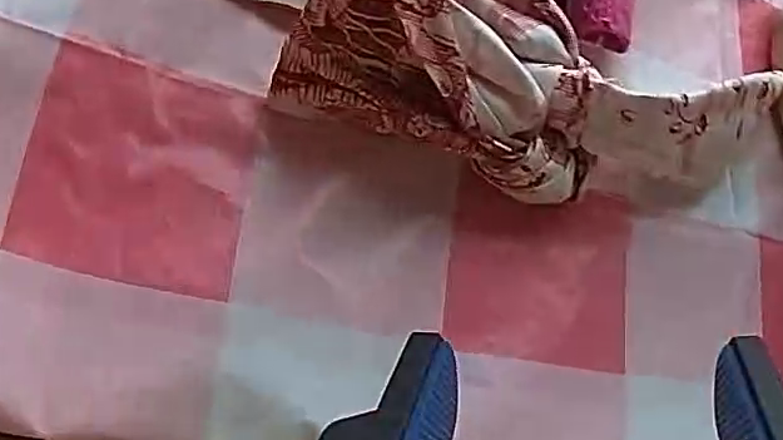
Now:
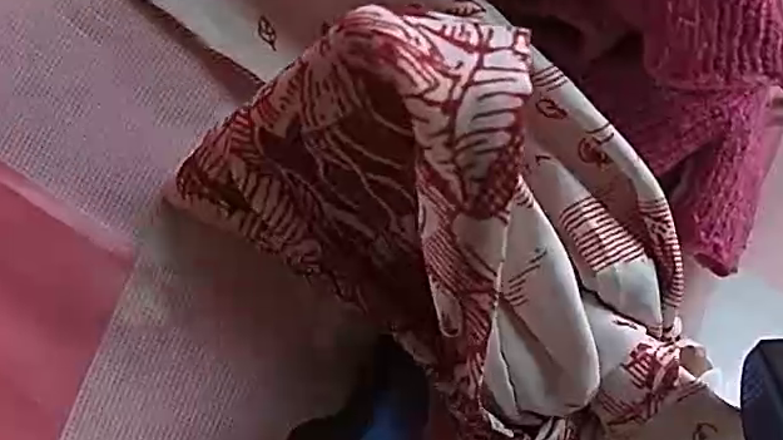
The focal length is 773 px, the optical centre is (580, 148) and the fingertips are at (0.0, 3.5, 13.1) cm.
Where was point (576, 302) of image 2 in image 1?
[511, 57]
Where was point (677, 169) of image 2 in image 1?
out of view
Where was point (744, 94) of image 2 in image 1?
out of view
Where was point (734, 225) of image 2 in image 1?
[615, 8]
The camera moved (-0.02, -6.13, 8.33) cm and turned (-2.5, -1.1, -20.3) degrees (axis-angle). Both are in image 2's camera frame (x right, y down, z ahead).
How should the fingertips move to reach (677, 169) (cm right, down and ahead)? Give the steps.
In image 1: out of view, so can't triangulate
Depth by eye ≈ 14.8 cm
Right of the camera = (x - centre x) × depth / focal length = (677 - 580) × 14.8 / 773 = 1.9 cm
Down from the camera = (y - centre y) × depth / focal length = (169 - 148) × 14.8 / 773 = 0.4 cm
From the fingertips = (right, down, depth) - fingertips = (1.9, 0.4, 14.8) - (0.0, 3.5, 13.1) = (1.9, -3.1, 1.7) cm
Would closing now pinch that exact spot? no
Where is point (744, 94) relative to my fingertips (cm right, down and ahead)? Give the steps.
In image 1: out of view, so can't triangulate
Depth by eye ≈ 14.8 cm
Right of the camera = (x - centre x) × depth / focal length = (744 - 580) × 14.8 / 773 = 3.1 cm
Down from the camera = (y - centre y) × depth / focal length = (94 - 148) × 14.8 / 773 = -1.0 cm
From the fingertips = (right, down, depth) - fingertips = (3.1, -1.0, 14.8) - (0.0, 3.5, 13.1) = (3.1, -4.5, 1.7) cm
Would closing now pinch that exact spot? no
